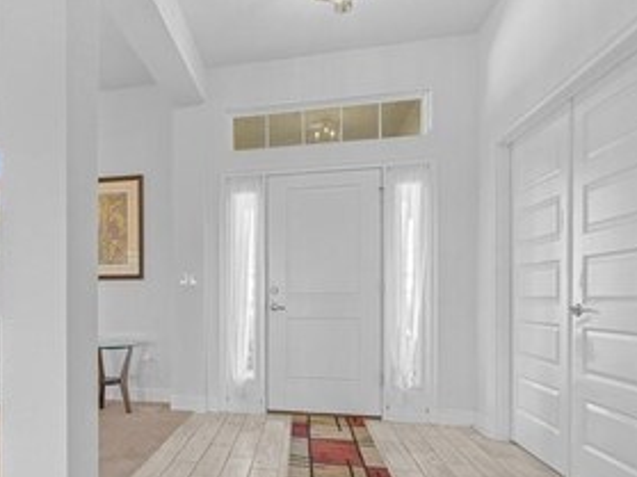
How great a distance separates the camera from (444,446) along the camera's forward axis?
12.6 ft

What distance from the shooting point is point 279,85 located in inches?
189

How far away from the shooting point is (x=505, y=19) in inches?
162

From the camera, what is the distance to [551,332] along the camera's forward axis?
3.50 meters

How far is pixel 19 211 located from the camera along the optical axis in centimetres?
171

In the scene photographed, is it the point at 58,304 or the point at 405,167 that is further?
the point at 405,167

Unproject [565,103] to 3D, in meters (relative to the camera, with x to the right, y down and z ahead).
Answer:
(1.19, -0.68, 3.42)

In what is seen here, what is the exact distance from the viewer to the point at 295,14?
4084 millimetres

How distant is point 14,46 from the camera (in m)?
1.78

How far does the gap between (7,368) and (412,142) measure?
12.4 feet

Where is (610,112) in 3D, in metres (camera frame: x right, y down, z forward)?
(1.22, -0.54, 2.97)

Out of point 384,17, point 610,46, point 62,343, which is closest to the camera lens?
point 62,343

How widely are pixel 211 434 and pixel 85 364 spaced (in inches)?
82.8

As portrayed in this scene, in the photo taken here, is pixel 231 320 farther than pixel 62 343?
Yes

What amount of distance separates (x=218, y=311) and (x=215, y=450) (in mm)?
1526

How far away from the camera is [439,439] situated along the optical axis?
4.00m

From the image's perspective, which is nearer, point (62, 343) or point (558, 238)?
point (62, 343)

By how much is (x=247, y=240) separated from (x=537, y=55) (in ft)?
7.69

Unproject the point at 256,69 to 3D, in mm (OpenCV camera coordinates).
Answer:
(-623, -1457, 4813)

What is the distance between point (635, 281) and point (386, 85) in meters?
2.64

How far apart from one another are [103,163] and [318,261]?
2.36 m

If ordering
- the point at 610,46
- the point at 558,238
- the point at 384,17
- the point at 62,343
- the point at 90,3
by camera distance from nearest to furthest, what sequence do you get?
the point at 62,343 < the point at 90,3 < the point at 610,46 < the point at 558,238 < the point at 384,17

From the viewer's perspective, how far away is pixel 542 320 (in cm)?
362
